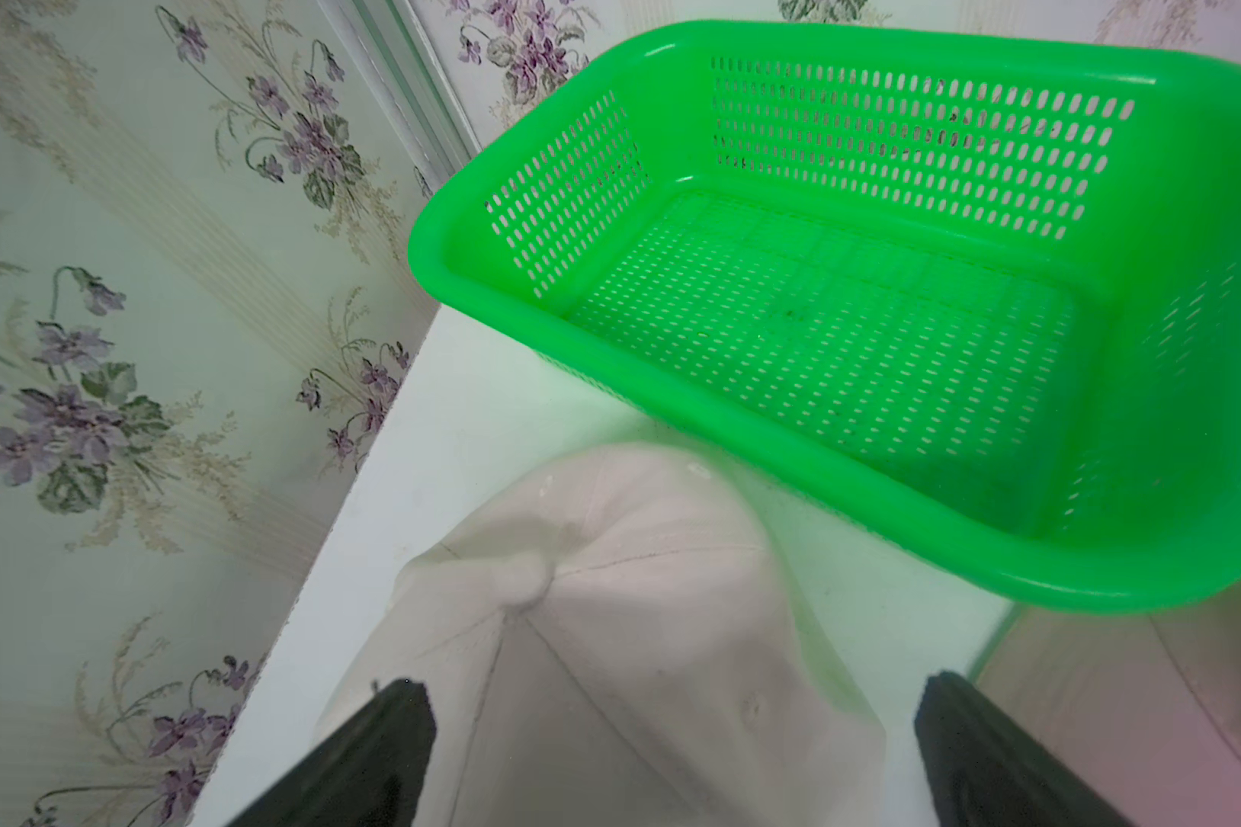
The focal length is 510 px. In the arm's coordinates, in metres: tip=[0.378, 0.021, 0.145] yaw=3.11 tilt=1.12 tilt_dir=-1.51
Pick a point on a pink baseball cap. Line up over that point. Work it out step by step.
Pink baseball cap: at (1231, 714)
Going straight down, the gripper lands at: (743, 764)
Gap right in the image ≈ 0.152 m
Gap up in the image ≈ 0.006 m
Image right, in the arm's axes = (cos(yaw), sin(yaw)) = (cos(3.11), sin(3.11)) = (-1.000, 0.032)
Image up, in the arm's axes = (-sin(yaw), cos(yaw)) = (-0.032, -1.000)
Move = gap right * image right + gap up * image up = 0.152 * (-1.000, 0.032) + 0.006 * (-0.032, -1.000) = (-0.152, -0.001) m
Goal = tip + move = (0.378, 0.021) + (-0.152, -0.001) = (0.226, 0.020) m
Distance to move = sqrt((-0.152)^2 + (-0.001)^2) = 0.152 m
Lined up already (within 0.02 m)? 0.152 >= 0.02, so no
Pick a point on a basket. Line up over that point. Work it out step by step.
Basket: at (947, 267)
Going straight down, the gripper lands at: (743, 764)
Gap right in the image ≈ 0.146 m
Gap up in the image ≈ 0.235 m
Image right, in the arm's axes = (cos(yaw), sin(yaw)) = (cos(3.11), sin(3.11)) = (-1.000, 0.032)
Image up, in the arm's axes = (-sin(yaw), cos(yaw)) = (-0.032, -1.000)
Move = gap right * image right + gap up * image up = 0.146 * (-1.000, 0.032) + 0.235 * (-0.032, -1.000) = (-0.154, -0.230) m
Goal = tip + move = (0.378, 0.021) + (-0.154, -0.230) = (0.224, -0.209) m
Distance to move = sqrt((-0.154)^2 + (-0.230)^2) = 0.277 m
Lined up already (within 0.02 m)? 0.277 >= 0.02, so no
